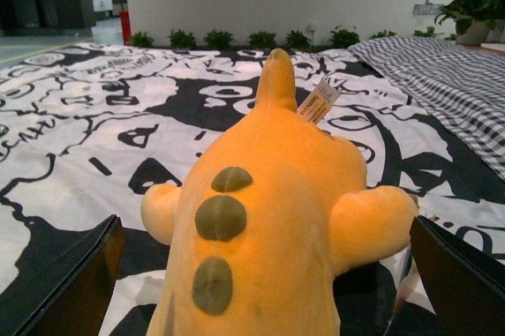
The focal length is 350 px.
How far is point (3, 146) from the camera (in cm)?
53.5
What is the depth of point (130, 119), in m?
0.647
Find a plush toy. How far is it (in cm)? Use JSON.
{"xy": [273, 214], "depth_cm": 16.2}
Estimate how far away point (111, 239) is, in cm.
9.5
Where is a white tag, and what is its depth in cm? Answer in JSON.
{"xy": [318, 102], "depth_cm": 28.6}
